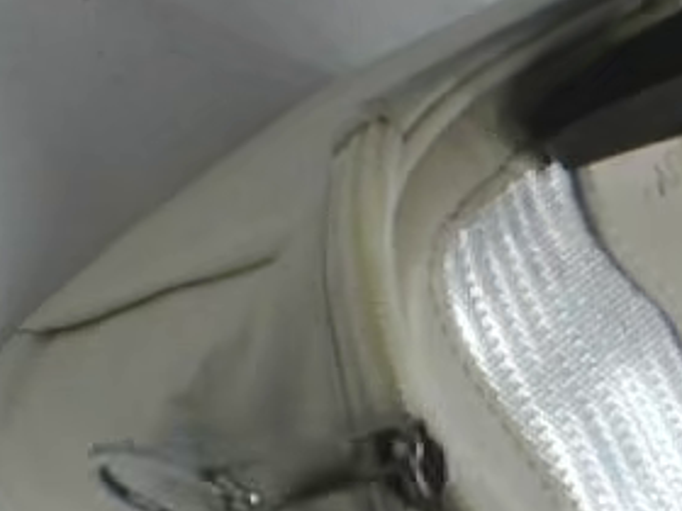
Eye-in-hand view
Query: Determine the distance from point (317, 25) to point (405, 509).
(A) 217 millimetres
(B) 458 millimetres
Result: (A)
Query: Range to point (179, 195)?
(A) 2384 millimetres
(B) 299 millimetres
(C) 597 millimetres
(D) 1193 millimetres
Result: (B)
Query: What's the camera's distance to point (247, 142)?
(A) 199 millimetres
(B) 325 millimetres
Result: (B)
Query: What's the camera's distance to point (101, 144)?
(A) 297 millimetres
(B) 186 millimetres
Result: (A)
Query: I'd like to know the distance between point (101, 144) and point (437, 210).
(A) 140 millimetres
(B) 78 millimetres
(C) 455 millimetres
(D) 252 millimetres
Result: (A)
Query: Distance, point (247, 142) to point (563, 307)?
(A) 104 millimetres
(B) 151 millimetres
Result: (B)
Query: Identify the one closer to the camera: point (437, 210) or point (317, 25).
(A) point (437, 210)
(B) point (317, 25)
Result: (A)
